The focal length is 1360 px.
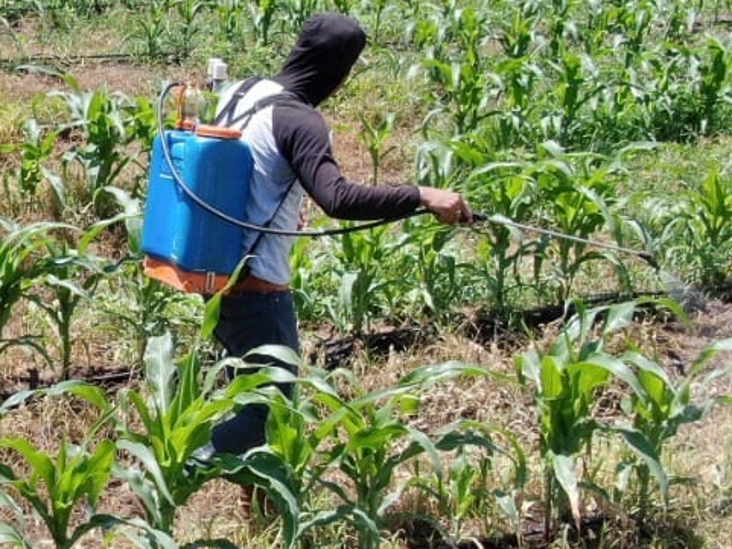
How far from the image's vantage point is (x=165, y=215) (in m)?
4.09

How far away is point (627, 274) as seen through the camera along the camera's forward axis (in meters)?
5.88

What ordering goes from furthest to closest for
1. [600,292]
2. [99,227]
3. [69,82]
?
[69,82]
[600,292]
[99,227]

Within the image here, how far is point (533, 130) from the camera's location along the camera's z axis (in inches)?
272

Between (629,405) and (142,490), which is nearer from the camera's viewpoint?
(142,490)

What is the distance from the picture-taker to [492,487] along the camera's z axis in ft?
14.3

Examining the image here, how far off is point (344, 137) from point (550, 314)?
242cm

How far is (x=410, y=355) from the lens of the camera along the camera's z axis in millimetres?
5352

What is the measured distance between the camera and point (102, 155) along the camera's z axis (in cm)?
612

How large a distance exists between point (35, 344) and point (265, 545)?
1.40m

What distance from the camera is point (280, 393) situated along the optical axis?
3.88 metres

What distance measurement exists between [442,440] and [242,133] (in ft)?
3.51

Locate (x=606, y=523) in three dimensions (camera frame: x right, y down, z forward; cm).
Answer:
(71, 75, 416)

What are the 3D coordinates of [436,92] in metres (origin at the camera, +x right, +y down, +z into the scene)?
(0.40, -1.06, 7.99)

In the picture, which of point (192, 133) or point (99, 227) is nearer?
point (192, 133)

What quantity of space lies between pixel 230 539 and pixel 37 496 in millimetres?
774

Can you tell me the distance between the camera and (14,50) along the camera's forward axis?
30.2ft

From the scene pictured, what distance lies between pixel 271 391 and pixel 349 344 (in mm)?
1631

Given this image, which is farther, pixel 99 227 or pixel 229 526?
pixel 99 227

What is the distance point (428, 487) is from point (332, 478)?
27.6 inches

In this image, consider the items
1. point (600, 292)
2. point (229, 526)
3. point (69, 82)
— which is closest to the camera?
point (229, 526)

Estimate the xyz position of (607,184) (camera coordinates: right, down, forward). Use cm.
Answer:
(99, -37, 571)

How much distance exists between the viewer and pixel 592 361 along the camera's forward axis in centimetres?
388
